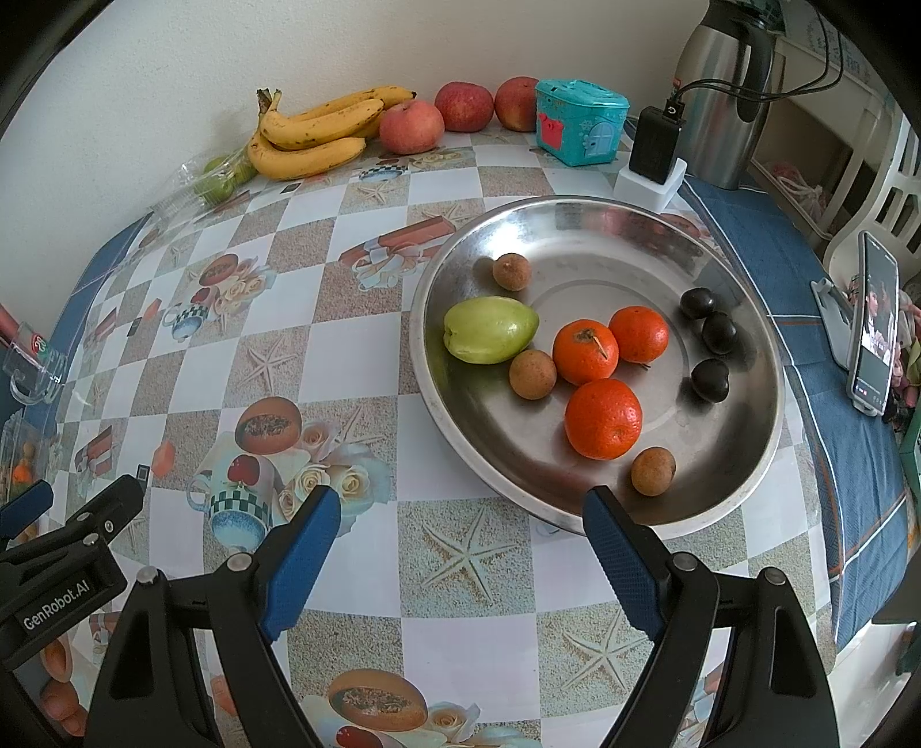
For the teal box at (x=580, y=118) versus the green fruit at (x=484, y=328), the deeper object is the teal box.
For the green fruit at (x=484, y=328), the width is 1.9 inches.
